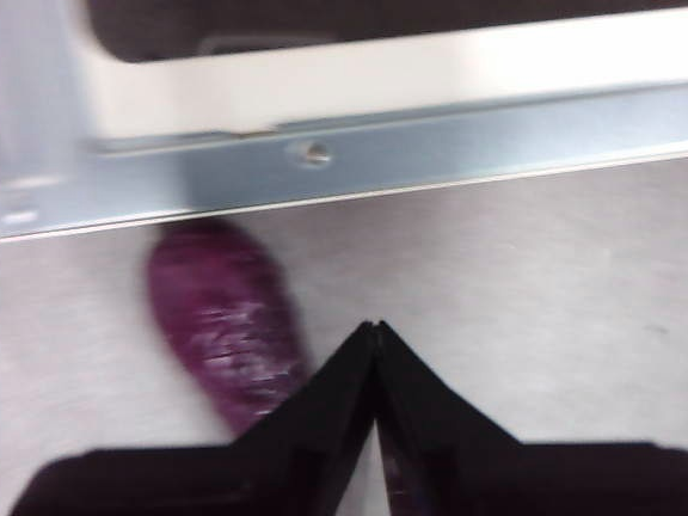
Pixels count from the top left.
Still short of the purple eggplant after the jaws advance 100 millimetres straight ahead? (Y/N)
N
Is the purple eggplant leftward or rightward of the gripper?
Left
